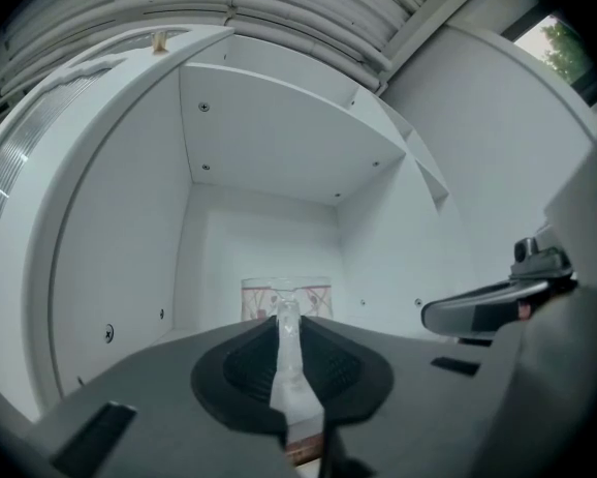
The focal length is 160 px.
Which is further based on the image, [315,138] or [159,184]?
[315,138]

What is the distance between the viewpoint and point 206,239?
0.284m

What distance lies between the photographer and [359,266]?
1.176ft

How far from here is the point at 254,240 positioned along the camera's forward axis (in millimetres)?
327

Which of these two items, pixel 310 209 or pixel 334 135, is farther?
pixel 310 209

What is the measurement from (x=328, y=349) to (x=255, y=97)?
266mm

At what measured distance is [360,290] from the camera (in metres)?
0.346

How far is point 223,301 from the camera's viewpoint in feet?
0.878

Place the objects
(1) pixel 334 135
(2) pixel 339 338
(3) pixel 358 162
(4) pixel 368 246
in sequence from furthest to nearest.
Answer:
(4) pixel 368 246 → (3) pixel 358 162 → (1) pixel 334 135 → (2) pixel 339 338

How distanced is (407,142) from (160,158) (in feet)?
2.528

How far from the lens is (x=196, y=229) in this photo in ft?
0.922

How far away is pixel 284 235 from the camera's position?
36.1 cm

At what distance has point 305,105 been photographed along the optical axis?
0.575 ft

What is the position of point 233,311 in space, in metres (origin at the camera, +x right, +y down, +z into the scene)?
(-0.123, 0.141, 0.270)

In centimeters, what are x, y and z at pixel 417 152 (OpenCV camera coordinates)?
(45.7, -32.6, 47.3)

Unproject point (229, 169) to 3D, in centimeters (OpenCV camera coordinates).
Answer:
(-13.7, -14.1, 28.1)

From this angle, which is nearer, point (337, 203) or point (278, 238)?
point (278, 238)

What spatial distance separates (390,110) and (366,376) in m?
0.692

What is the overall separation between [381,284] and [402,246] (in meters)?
0.087

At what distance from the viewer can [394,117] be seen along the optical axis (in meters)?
0.439

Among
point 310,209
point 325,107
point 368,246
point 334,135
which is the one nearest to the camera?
point 325,107

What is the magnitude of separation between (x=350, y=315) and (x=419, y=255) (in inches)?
8.64

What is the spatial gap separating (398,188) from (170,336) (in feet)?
1.585
